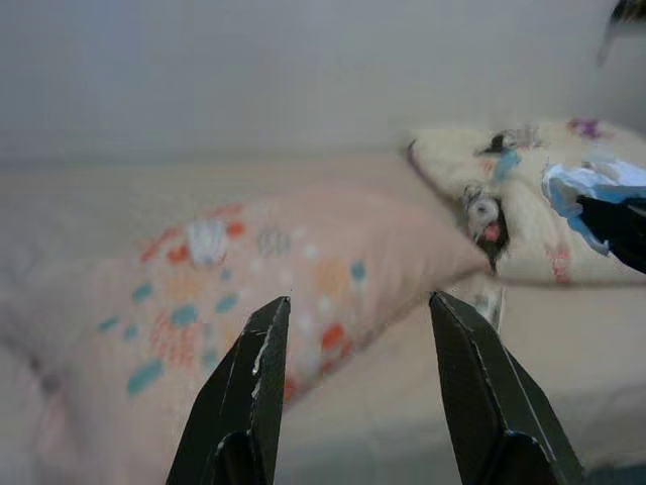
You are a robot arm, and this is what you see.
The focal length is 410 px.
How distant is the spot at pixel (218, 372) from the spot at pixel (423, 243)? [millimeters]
569 mm
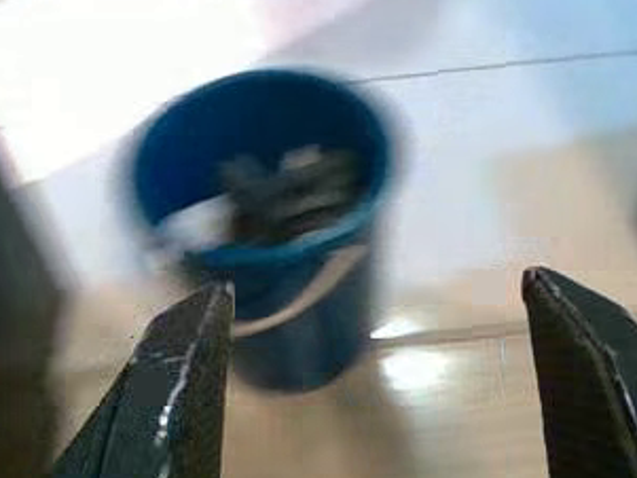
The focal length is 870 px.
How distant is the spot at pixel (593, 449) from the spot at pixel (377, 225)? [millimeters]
755 mm
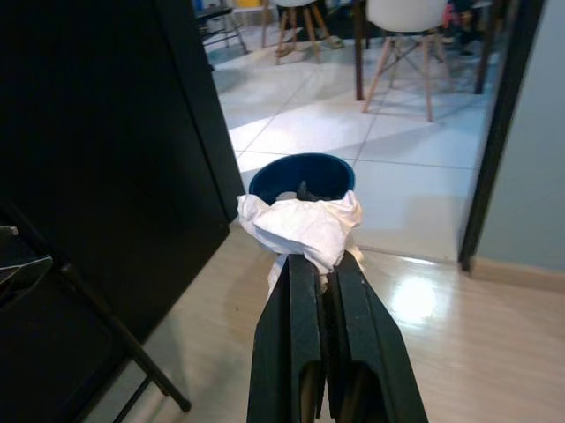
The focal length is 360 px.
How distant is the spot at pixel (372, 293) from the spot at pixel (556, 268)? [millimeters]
976 mm
